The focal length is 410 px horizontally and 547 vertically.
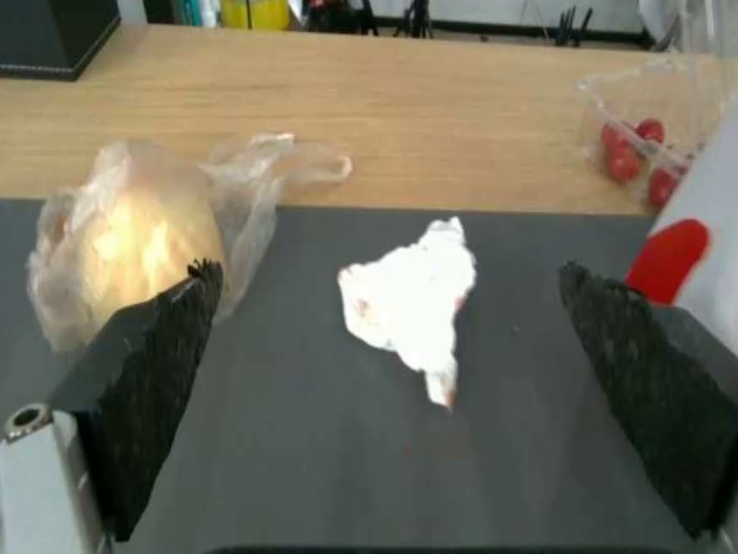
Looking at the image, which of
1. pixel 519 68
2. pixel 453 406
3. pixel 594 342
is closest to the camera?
pixel 594 342

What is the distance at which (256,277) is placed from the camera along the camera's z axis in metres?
0.260

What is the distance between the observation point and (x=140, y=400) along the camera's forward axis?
8.1 cm

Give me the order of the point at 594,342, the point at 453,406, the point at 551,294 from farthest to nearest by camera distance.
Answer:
the point at 551,294 → the point at 453,406 → the point at 594,342

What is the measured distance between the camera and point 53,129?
1.109 feet

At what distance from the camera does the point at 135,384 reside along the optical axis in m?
0.079

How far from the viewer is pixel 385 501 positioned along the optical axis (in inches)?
7.52

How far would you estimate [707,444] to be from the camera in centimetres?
7.7

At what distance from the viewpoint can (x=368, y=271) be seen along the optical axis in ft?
0.741

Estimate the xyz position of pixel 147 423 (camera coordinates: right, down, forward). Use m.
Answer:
(-0.045, 0.022, 0.083)

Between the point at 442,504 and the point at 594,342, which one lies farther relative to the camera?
the point at 442,504

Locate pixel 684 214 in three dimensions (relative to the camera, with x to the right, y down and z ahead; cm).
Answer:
(14.9, -2.2, 19.7)

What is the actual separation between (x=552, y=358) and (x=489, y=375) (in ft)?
0.141

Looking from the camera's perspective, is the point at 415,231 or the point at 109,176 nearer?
the point at 109,176

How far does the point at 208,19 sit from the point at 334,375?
2.287 ft

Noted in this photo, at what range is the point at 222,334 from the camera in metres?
0.233

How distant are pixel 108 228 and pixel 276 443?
4.58 inches

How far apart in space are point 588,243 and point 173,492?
300 mm

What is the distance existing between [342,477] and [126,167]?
16.2 centimetres

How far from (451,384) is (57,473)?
0.609ft

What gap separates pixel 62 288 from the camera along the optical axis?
20.9cm

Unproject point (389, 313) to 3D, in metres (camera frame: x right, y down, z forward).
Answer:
(0.010, 0.014, 0.215)

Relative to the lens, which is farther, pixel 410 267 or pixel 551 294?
pixel 551 294
